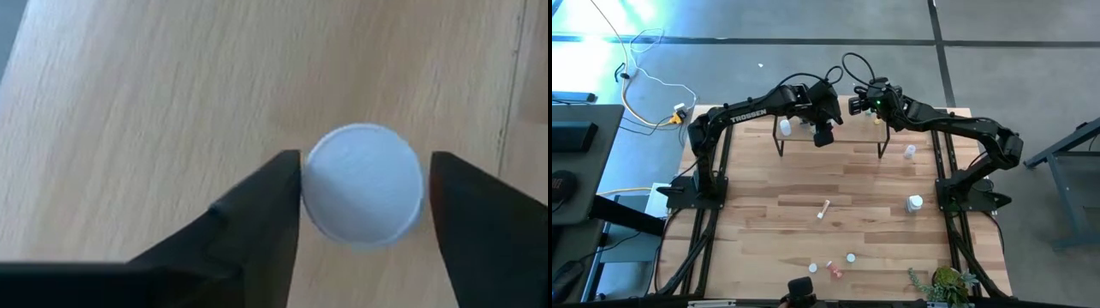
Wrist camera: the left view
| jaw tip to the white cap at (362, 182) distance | 1.3 centimeters. |
